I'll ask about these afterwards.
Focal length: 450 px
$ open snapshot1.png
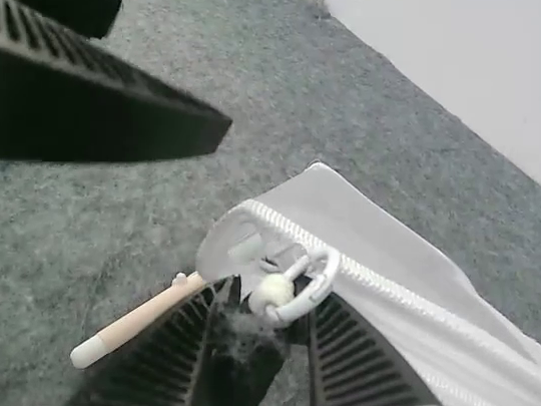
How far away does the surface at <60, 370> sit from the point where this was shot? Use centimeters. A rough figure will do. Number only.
23
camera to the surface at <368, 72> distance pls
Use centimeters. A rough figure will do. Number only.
48
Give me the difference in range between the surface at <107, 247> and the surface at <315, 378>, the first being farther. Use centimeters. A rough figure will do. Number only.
18
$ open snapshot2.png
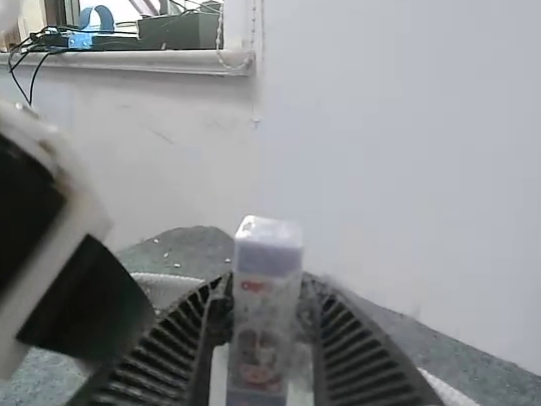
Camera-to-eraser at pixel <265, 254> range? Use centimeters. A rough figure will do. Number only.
12
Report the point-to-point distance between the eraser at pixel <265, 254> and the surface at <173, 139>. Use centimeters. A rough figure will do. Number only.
65
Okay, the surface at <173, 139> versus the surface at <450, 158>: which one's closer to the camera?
surface at <450, 158>
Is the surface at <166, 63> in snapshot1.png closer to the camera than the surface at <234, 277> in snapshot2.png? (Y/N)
N
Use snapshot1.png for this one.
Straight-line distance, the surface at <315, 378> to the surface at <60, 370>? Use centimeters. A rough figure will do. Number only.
18
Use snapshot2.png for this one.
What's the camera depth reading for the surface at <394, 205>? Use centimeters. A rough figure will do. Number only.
49
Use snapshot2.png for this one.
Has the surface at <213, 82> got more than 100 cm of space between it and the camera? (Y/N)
N
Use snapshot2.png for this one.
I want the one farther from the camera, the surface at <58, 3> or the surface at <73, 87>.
surface at <58, 3>
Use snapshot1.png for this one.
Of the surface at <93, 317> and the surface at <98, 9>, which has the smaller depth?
surface at <98, 9>
